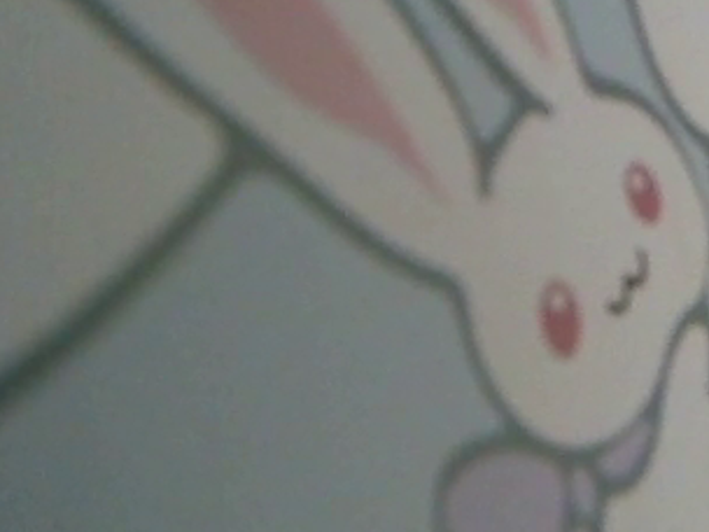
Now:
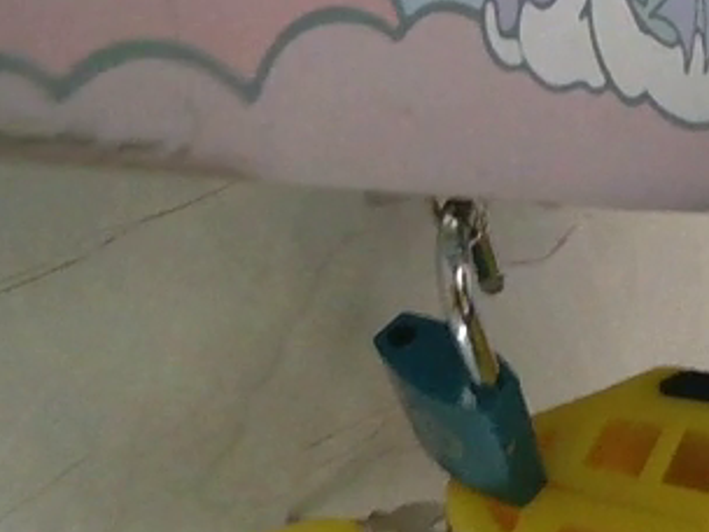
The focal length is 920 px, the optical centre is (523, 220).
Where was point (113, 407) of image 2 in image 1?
out of view
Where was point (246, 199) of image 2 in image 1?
out of view
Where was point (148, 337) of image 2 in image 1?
out of view
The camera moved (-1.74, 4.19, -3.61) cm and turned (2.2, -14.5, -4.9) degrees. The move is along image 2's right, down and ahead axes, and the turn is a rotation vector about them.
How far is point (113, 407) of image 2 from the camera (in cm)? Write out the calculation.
Match in image 1: out of view, so can't triangulate
Depth: about 12.9 cm
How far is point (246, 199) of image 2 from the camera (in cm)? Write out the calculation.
Match in image 1: out of view, so can't triangulate
Depth: about 14.3 cm
